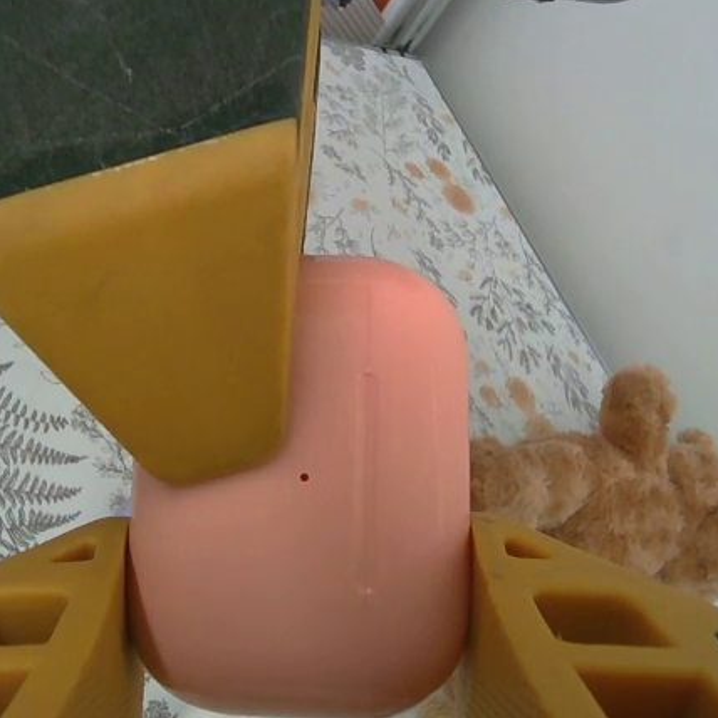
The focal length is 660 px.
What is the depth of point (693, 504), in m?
0.441
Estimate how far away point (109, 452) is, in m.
0.366
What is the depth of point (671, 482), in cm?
44.6
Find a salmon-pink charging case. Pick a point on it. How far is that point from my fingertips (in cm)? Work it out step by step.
Where the fingertips would meet: pixel (299, 556), depth ≈ 9.4 cm
Salmon-pink charging case: pixel (299, 584), depth ≈ 7.8 cm
Ahead = object depth - fingertip depth = 7.8 - 9.4 = -1.6 cm
Right of the fingertips ≈ 0.0 cm
Down from the fingertips ≈ -0.2 cm
Total distance = √(ahead² + right² + down²) = √((-1.6)² + 0.0² + (-0.2)²) = 1.6 cm
